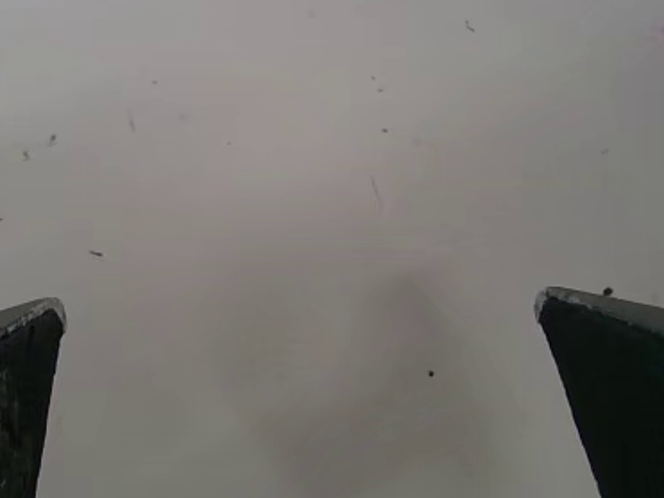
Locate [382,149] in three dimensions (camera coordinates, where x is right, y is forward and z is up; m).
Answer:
(0.010, 0.151, 0.021)

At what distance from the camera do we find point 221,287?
0.420ft

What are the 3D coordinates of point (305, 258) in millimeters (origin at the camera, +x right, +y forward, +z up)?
(-5, 134, -2)

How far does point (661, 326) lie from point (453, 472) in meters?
0.045

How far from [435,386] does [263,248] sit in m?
0.040

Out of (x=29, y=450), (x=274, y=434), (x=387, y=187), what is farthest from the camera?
(x=387, y=187)

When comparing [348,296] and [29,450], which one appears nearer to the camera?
[29,450]

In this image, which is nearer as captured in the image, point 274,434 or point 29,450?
point 29,450

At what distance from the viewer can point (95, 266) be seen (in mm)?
125

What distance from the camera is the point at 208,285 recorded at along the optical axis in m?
0.128

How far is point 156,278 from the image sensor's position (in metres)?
0.126

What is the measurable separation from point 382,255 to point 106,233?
0.053 meters

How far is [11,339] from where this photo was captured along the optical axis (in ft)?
0.251

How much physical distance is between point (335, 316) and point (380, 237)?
0.065 feet

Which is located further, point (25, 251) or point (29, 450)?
point (25, 251)

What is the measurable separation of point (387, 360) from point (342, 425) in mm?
14

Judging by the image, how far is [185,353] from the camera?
120 millimetres

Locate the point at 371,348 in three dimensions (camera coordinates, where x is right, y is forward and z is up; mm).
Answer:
(6, 126, -17)

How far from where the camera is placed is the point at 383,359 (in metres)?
0.125

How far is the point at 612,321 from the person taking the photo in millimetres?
88

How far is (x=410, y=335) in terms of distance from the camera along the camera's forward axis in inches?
5.05

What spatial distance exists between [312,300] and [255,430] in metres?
0.026

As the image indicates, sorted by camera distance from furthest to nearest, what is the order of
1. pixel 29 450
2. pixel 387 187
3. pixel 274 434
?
pixel 387 187
pixel 274 434
pixel 29 450
